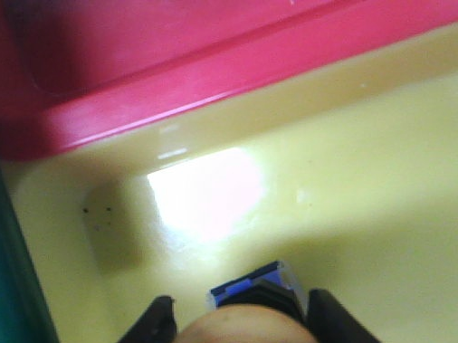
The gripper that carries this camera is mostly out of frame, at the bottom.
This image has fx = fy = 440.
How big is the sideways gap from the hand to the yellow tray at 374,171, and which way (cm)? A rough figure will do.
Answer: Right by 5 centimetres.
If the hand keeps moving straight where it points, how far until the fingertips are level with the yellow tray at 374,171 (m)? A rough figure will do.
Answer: 0.06 metres.
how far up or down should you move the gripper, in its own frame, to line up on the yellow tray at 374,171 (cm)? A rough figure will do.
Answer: Up by 3 centimetres.
